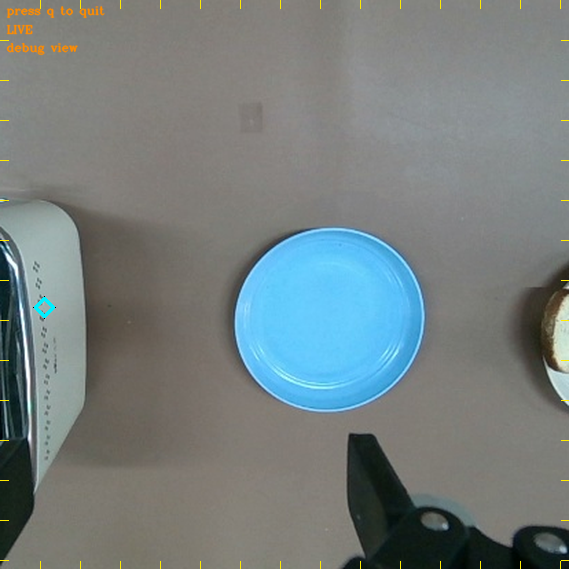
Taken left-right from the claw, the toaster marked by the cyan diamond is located 13.5 centimeters left.
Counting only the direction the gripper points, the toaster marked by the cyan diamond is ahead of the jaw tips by 25.8 centimeters.
